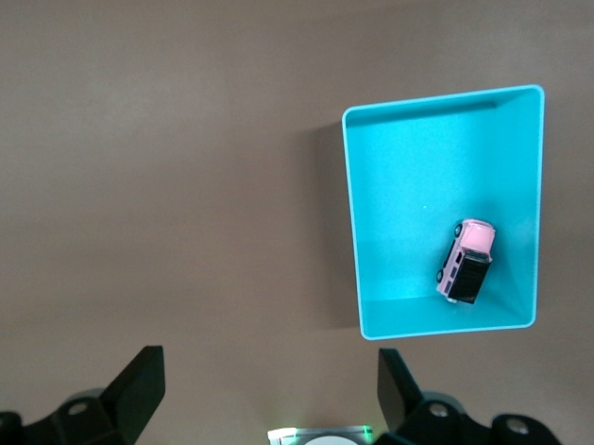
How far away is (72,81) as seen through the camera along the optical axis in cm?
53.3

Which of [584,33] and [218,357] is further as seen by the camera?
[218,357]

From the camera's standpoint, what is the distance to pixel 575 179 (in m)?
0.517

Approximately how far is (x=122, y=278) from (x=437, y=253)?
1.656 ft

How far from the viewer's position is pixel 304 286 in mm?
582

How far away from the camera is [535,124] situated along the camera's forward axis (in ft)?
1.322

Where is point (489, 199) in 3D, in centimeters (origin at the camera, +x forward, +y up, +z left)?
(51.7, 3.2, -27.5)

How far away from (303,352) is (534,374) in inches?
14.82

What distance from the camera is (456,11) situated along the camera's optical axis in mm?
480

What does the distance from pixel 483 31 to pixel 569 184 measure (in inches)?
9.84

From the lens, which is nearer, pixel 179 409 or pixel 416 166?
pixel 416 166

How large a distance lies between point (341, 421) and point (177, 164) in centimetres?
51.4

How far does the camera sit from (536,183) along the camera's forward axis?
0.418 m

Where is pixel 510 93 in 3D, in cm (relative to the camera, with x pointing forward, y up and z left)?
(41.4, 14.8, -24.5)

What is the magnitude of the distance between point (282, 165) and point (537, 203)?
0.331 metres

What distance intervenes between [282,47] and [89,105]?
0.299m

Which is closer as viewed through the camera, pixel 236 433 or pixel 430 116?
pixel 430 116

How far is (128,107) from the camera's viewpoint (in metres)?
0.538

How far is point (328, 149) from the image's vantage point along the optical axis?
0.533m

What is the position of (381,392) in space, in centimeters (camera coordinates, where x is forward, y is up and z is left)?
(14.2, -6.7, -3.3)

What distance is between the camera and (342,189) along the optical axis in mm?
545
